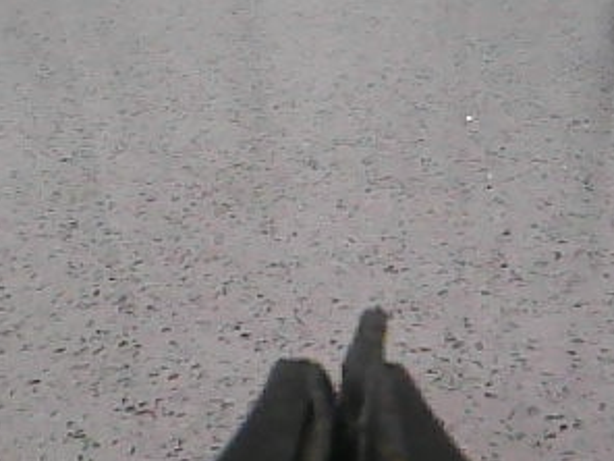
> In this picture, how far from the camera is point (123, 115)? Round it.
about 0.43 m
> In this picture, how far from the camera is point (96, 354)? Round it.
about 0.27 m
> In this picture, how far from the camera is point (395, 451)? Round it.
about 0.10 m
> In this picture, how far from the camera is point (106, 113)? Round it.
about 0.44 m
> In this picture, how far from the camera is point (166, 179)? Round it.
about 0.37 m
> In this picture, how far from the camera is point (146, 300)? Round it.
about 0.30 m
